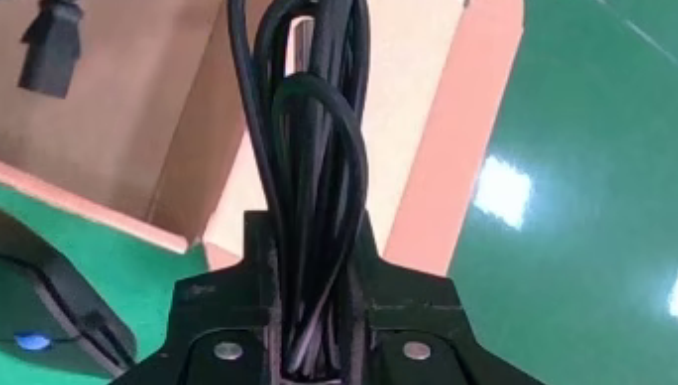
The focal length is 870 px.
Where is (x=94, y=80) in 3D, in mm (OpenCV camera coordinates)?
(-123, -56, 427)

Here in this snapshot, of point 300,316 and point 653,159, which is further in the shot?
point 653,159

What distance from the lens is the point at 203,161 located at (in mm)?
438

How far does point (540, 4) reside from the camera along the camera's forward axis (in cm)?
63.7

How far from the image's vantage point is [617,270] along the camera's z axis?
0.699 meters

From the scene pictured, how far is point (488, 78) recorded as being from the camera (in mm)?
599

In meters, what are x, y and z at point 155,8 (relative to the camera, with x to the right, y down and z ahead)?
(-0.096, -0.095, 0.446)

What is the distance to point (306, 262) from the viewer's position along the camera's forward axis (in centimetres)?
14.0

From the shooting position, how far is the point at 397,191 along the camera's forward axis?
0.551 m

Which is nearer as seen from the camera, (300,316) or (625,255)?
(300,316)

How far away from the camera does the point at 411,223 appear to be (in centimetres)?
56.0

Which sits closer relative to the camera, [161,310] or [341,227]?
[341,227]

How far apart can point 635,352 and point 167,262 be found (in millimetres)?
431

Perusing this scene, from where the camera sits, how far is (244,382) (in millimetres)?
106

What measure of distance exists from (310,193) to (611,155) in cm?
59.1

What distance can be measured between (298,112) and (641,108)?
62.4 centimetres

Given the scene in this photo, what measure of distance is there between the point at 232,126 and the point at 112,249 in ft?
0.290
